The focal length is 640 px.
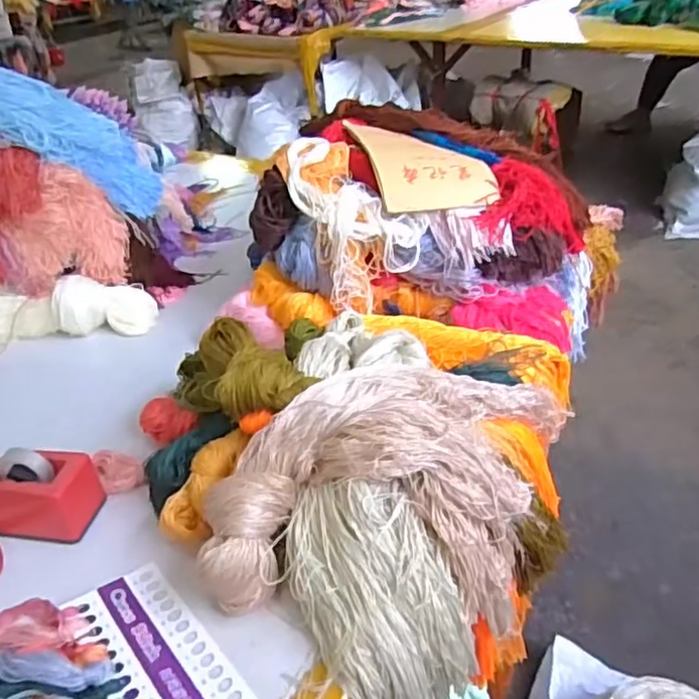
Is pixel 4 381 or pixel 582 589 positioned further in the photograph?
pixel 582 589

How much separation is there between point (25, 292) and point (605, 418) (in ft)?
4.769

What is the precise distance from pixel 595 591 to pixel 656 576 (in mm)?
147

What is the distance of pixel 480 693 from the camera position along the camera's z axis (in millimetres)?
830

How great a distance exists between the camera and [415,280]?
2.631ft

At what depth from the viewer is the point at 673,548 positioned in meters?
1.323

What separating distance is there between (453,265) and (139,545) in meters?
0.465

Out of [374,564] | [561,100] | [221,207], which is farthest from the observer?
[561,100]

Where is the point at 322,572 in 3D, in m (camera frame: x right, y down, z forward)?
(-0.021, 0.177, 0.513)

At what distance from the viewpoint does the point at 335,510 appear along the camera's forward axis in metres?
0.524

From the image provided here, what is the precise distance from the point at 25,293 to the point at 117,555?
490mm

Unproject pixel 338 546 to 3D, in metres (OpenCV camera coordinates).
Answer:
(-0.008, 0.157, 0.516)

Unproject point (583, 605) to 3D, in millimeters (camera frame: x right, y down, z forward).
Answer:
(454, 495, 1250)

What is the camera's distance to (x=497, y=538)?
0.553 meters

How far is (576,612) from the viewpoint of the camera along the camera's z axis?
4.067 ft

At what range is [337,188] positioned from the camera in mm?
742

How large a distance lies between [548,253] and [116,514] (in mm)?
583

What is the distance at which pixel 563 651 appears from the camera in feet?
3.689

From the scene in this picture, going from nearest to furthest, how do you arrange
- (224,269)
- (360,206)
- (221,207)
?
1. (360,206)
2. (224,269)
3. (221,207)

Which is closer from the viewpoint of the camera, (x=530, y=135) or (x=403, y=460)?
(x=403, y=460)

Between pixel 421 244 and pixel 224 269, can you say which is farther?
pixel 224 269

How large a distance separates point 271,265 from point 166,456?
307mm

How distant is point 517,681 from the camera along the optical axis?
1.107 meters
